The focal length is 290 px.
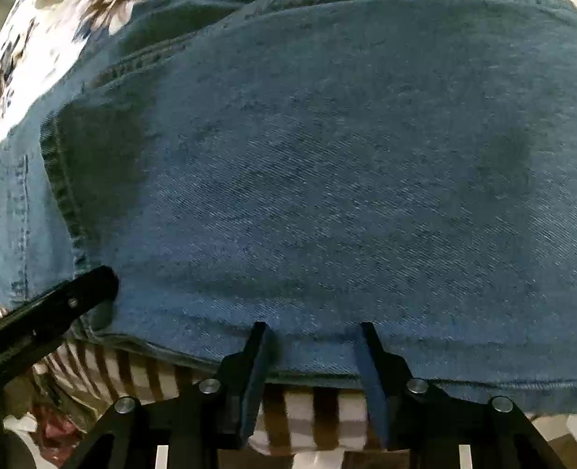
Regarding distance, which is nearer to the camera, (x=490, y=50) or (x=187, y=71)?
(x=490, y=50)

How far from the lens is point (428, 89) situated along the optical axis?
96 millimetres

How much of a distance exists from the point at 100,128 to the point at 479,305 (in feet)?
0.727

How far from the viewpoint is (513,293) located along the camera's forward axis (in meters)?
0.089

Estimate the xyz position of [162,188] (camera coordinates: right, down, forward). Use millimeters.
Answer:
(-62, -23, 132)

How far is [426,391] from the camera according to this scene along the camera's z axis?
64 mm

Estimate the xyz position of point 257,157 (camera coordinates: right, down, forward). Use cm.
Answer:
(-1.3, -3.1, 11.5)

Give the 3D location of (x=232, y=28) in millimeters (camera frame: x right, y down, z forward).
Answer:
(-30, -104, 118)

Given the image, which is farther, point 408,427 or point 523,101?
point 523,101

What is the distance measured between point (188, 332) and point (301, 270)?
0.063m

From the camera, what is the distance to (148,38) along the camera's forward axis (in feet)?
0.455

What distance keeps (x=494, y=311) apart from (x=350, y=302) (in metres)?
0.060

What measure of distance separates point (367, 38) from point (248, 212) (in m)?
0.092

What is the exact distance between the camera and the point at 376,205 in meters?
0.102

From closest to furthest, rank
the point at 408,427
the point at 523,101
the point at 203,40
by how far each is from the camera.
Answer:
the point at 408,427 → the point at 523,101 → the point at 203,40

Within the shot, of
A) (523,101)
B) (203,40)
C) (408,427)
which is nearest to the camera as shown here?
(408,427)

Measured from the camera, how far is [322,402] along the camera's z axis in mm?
119

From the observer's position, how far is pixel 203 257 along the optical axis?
123 mm

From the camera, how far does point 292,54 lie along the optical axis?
0.362 ft

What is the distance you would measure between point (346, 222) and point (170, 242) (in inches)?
3.22

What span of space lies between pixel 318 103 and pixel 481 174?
7.0cm

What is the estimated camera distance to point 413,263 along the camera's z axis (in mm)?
100
